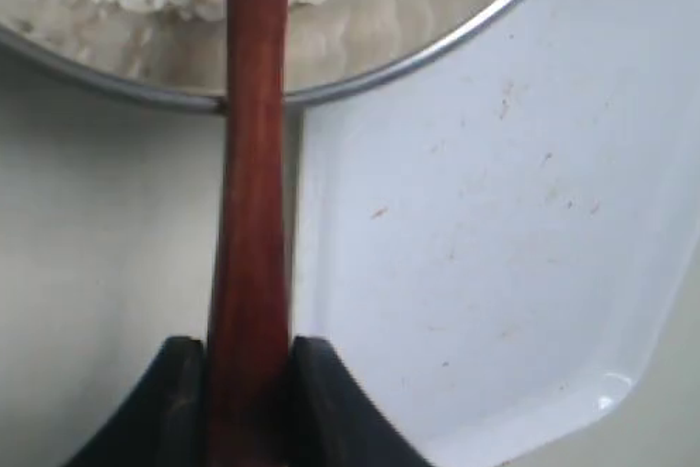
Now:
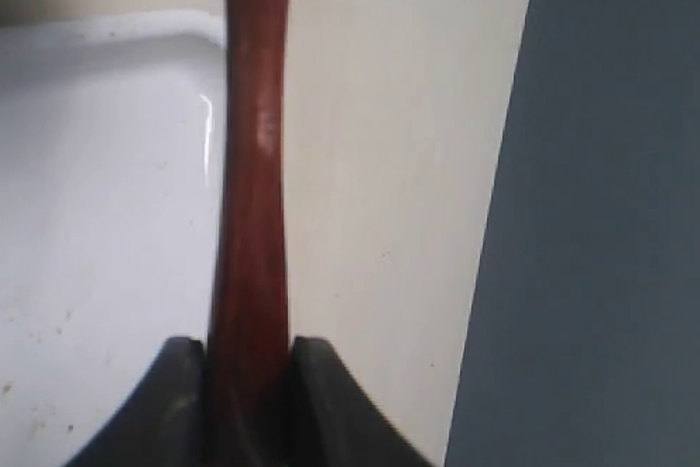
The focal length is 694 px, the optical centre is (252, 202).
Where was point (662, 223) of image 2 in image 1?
out of view
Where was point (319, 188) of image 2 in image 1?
out of view
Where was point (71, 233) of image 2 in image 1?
[638, 31]
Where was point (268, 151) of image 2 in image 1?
moved
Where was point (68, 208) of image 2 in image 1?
[646, 6]
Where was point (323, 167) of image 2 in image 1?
out of view
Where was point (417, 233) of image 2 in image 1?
out of view
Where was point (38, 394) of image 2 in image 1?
[564, 167]
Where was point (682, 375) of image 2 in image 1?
out of view
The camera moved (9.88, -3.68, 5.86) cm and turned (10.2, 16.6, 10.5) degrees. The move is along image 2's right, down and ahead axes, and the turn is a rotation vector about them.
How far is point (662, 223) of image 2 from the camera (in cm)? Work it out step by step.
In image 1: out of view, so can't triangulate
Estimated depth ≈ 34.2 cm
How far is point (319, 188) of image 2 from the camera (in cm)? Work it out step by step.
In image 1: out of view, so can't triangulate
Estimated depth ≈ 28.6 cm
